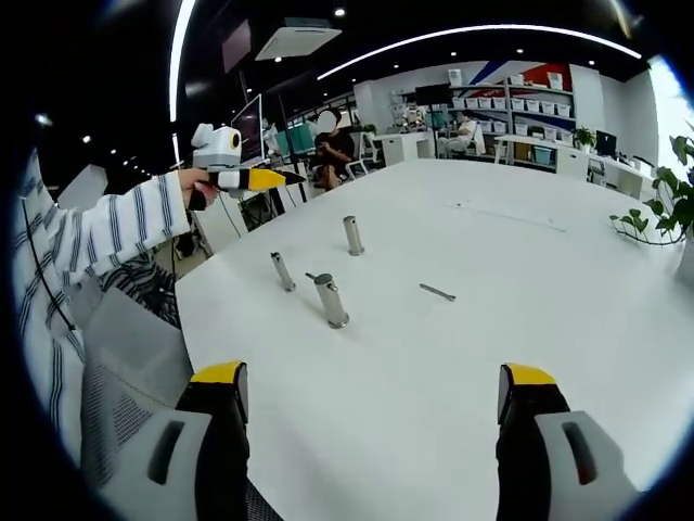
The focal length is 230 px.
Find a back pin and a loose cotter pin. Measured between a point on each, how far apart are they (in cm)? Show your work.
Back pin: at (352, 234), depth ≈ 36.5 cm
Loose cotter pin: at (439, 292), depth ≈ 26.9 cm
Gap in the image plane ≈ 13.6 cm
Depth gap = 36.5 − 26.9 = 9.6 cm
Distance = √(gap in the image plane² + depth gap²) = √(13.6² + 9.6²) = 16.6 cm
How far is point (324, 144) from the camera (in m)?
2.046
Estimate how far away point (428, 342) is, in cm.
21.4
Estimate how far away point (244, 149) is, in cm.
71.4
